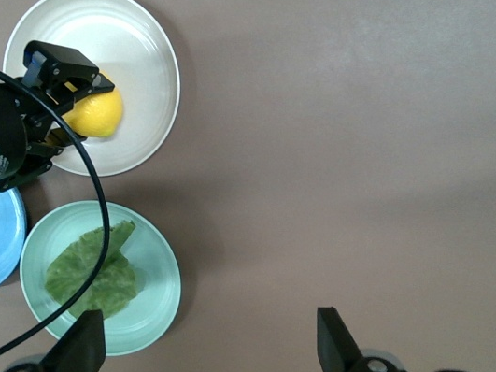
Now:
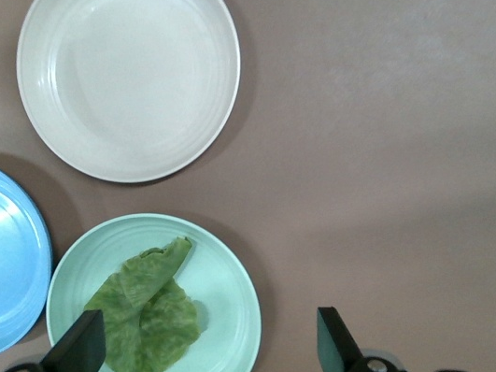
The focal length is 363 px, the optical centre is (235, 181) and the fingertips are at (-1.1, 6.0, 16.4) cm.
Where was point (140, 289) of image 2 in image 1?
[93, 256]
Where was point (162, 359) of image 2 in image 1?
[107, 308]
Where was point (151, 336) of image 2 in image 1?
[100, 291]
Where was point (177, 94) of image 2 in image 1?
[130, 107]
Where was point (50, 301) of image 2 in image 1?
[23, 259]
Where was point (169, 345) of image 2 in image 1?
[114, 299]
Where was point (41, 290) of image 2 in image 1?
[16, 248]
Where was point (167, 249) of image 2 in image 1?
[116, 228]
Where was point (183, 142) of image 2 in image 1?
[134, 147]
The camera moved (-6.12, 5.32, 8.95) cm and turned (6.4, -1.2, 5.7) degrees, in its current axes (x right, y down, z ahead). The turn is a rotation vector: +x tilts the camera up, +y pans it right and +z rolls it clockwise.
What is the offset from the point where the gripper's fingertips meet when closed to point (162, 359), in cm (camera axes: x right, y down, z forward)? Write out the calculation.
In image 1: (107, 308)
Lens distortion: small
Without the rotation = (107, 308) rotated by (-6.4, 1.2, -5.7) degrees = (125, 367)
Disparity in x = 125 - 162 = -37 px
Pixels from centre = 125 - 235 = -110 px
Depth = (focal length · move right - pixels from centre · move ahead) / disparity = (363 · (-6.12) - (-110) · 8.95) / (-37) = (-2221.56 - (-984.5)) / (-37) = -1237.06 / (-37) = 33.4 cm
Right of the camera ≈ -6.9 cm
Down from the camera ≈ 16.5 cm
Offset = (right, down, depth) - fingertips = (-6.9, 16.5, 33.4) - (-1.1, 6.0, 16.4) = (-5.8, 10.5, 17.0) cm
Between the fingers? no
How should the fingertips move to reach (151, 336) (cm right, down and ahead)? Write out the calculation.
In image 1: (100, 291)
Lens distortion: small
Without the rotation = (100, 291) rotated by (-6.4, 1.2, -5.7) degrees = (117, 349)
Disparity in x = 117 - 151 = -34 px
Pixels from centre = 117 - 235 = -118 px
Depth = (focal length · move right - pixels from centre · move ahead) / disparity = (363 · (-6.12) - (-118) · 8.95) / (-34) = (-2221.56 - (-1056.1)) / (-34) = -1165.46 / (-34) = 34.3 cm
Right of the camera = (x - centre x) · depth / focal length = (151 - 235) · 34.3 / 363 = -7.9 cm
Down from the camera = (y - centre y) · depth / focal length = (336 - 181) · 34.3 / 363 = 14.6 cm
Offset = (right, down, depth) - fingertips = (-7.9, 14.6, 34.3) - (-1.1, 6.0, 16.4) = (-6.8, 8.6, 17.9) cm
Between the fingers? no
